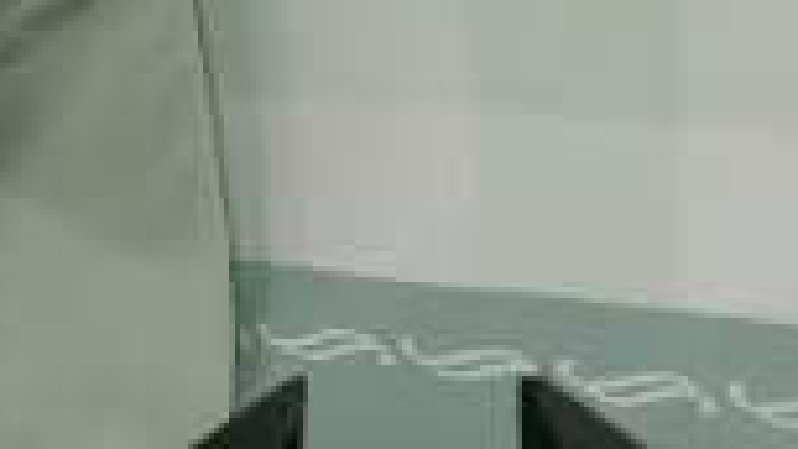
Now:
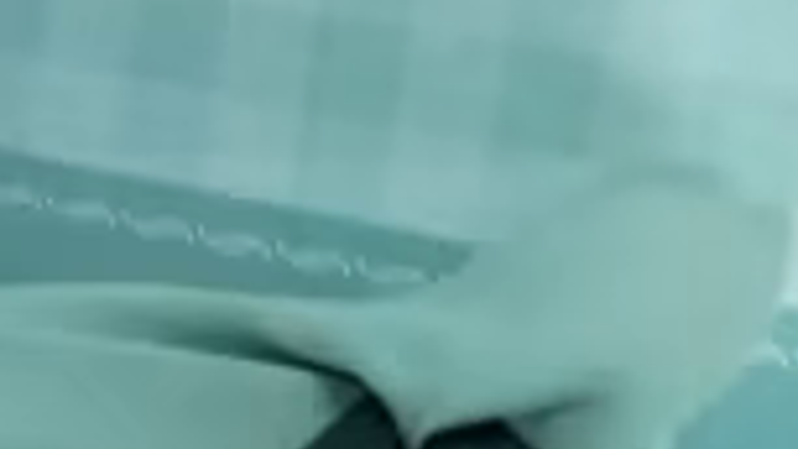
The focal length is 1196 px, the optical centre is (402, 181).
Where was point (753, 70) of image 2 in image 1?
out of view
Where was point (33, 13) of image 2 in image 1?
out of view
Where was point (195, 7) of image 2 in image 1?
out of view
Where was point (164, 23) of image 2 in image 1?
out of view
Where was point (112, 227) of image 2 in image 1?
out of view
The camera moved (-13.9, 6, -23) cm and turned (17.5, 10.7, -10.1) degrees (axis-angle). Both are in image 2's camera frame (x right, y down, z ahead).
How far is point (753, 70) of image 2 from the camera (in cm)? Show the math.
Same point in image 1: out of view, so can't triangulate
Depth by eye: about 46.0 cm
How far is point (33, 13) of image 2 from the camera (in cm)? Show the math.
Same point in image 1: out of view, so can't triangulate
Depth by eye: about 51.8 cm
